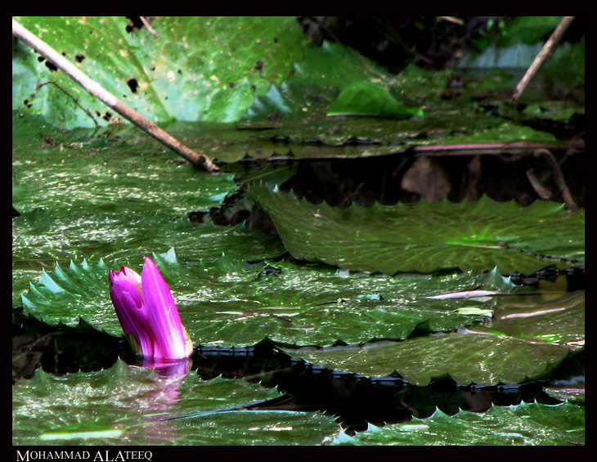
Is the lily pad at (267, 302) out past 2000 millimetres from the camera?
No.
Kindly provide the distance between the lily pad at (267, 302) and the water lily bud at (149, 313). In millimetres, please. No need to be exact. Spell it out.
One hundred twenty-two millimetres.
Relative to the camera, is the water lily bud at (149, 313) nearer than pixel (24, 235)?
Yes.
Range to pixel (331, 339), in millimetres? No need to be exact. Spell it out.
Seven hundred nine millimetres.
From where the camera is, is pixel (352, 301) the more distant one compared to pixel (183, 195)?
No.
How long would a straight line from pixel (183, 195) to pixel (352, 301) be, in millimetres? No need to be exact. Spell it out.
Three hundred fifteen millimetres.
